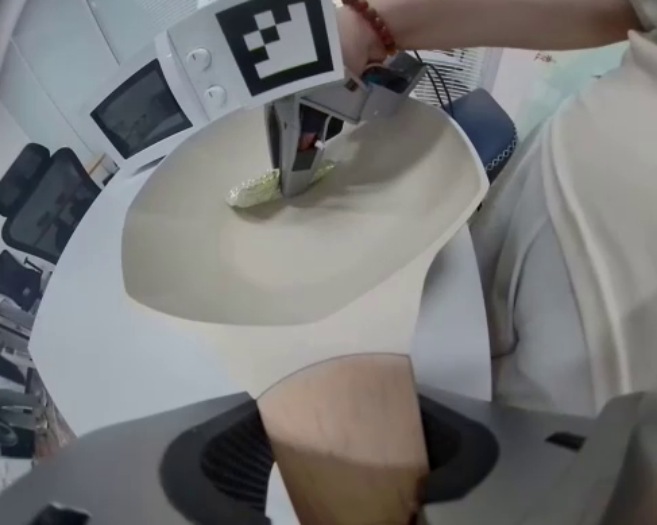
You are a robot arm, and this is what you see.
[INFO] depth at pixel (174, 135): 0.36 m
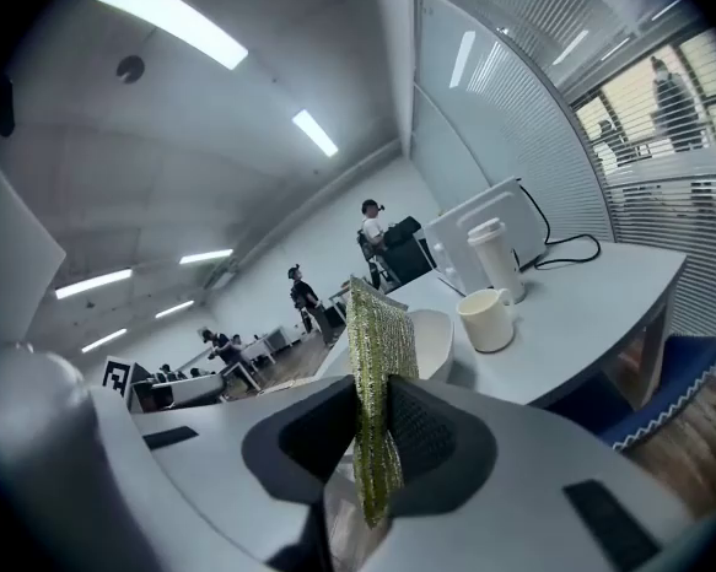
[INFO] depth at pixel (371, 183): 3.74 m
